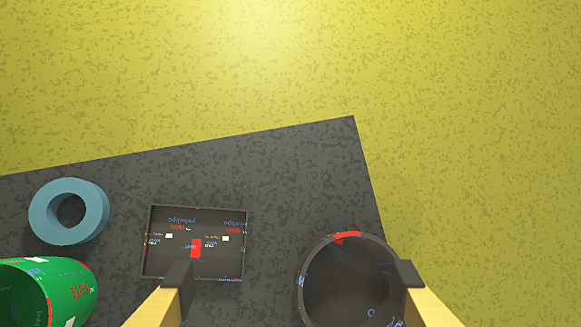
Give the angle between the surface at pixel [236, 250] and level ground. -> 0 deg
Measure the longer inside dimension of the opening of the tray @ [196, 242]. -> 8.8 centimeters
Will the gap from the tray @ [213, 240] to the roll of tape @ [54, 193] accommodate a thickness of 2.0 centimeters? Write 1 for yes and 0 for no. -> 1
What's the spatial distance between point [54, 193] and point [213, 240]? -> 14.5 centimeters
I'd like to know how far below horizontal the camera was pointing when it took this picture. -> 75 deg
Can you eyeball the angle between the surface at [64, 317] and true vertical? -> 1 deg
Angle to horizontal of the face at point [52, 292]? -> 90 deg
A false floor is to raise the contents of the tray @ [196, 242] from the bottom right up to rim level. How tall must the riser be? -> 1.2 centimeters
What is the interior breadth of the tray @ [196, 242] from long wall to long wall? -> 6.3 centimeters
